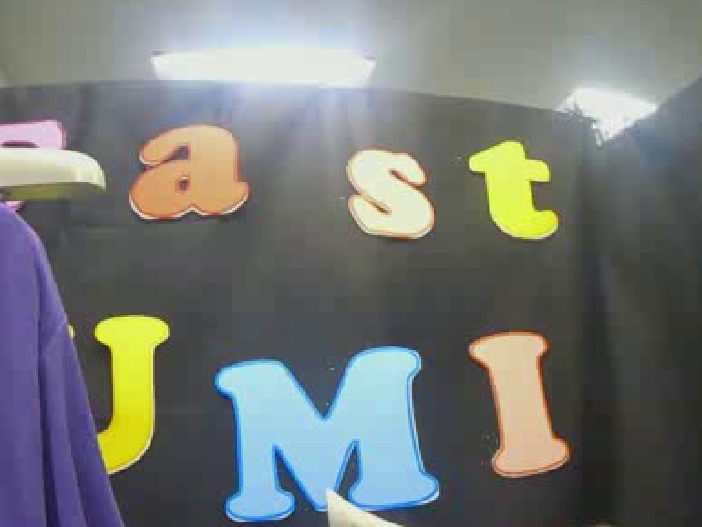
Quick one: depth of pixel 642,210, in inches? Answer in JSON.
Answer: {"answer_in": 46.8}
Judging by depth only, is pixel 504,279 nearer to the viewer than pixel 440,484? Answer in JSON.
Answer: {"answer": false}
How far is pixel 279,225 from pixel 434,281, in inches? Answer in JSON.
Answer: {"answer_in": 12.8}
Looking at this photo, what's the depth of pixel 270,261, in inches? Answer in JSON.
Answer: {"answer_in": 43.3}
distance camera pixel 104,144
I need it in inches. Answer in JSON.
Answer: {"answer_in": 44.7}
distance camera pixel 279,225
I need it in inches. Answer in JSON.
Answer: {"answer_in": 45.0}
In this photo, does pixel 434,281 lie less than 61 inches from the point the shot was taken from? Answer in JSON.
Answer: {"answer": true}
